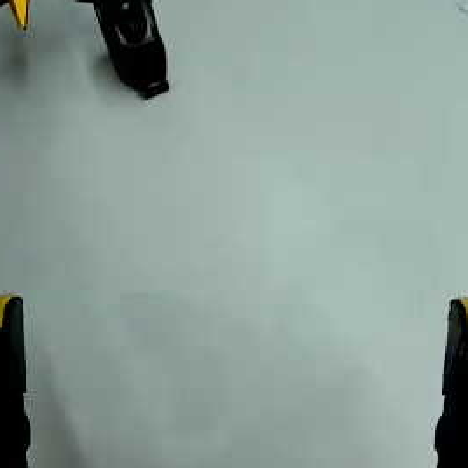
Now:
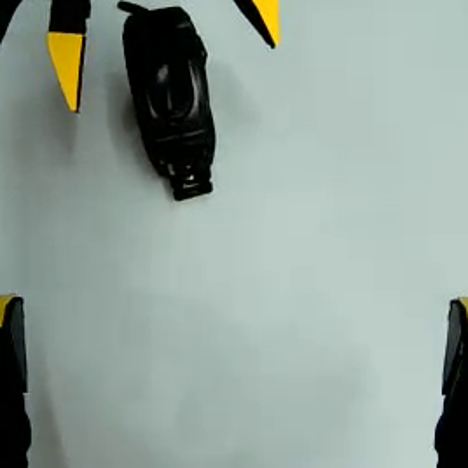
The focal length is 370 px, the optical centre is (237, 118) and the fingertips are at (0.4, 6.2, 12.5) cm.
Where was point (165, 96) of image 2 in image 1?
[129, 24]
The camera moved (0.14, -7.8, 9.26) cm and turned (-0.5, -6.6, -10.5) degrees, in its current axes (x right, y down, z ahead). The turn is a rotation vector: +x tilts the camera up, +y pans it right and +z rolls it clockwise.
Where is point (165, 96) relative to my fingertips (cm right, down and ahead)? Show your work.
Match in image 1: (129, 24)
Lens distortion: too large to triangulate
Depth by eye ≈ 20.1 cm
Right of the camera = (x - centre x) * depth / focal length = (165 - 237) * 20.1 / 370 = -3.9 cm
Down from the camera = (y - centre y) * depth / focal length = (96 - 118) * 20.1 / 370 = -1.2 cm
From the fingertips = (right, down, depth) - fingertips = (-3.9, -1.2, 20.1) - (0.4, 6.2, 12.5) = (-4.3, -7.4, 7.6) cm
Would the fingertips close on that exact spot? no
